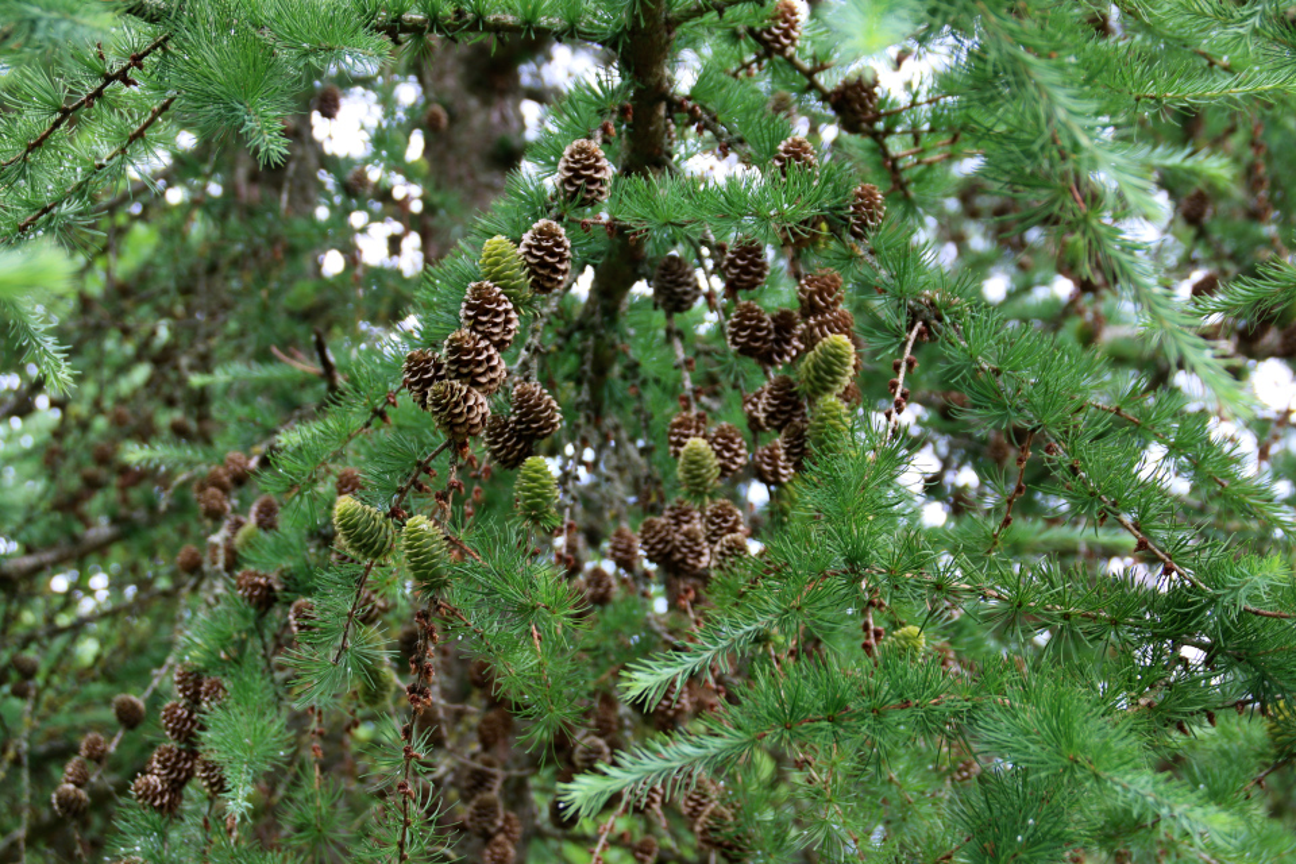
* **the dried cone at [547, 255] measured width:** 21mm
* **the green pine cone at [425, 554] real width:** 17mm
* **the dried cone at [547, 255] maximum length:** 33mm
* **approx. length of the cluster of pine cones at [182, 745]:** 71mm
